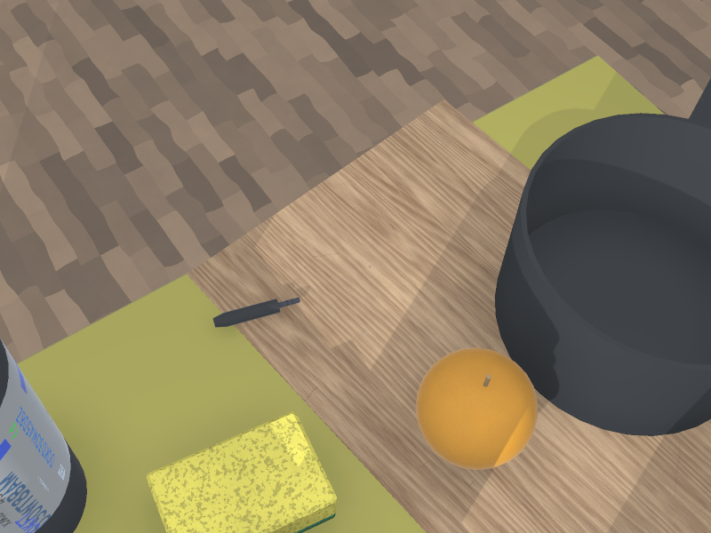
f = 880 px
**Question:** From the plug at (251, 312), how far is the sponge at (247, 484)?
**Answer:** about 0.118 m

**Question:** Roughly how much farther back than the sponge at (247, 484) is the plug at (251, 312)?
**Answer:** about 0.080 m

**Question:** Work out how far point (43, 469) is from the camera's viewpoint.
**Answer:** about 0.413 m

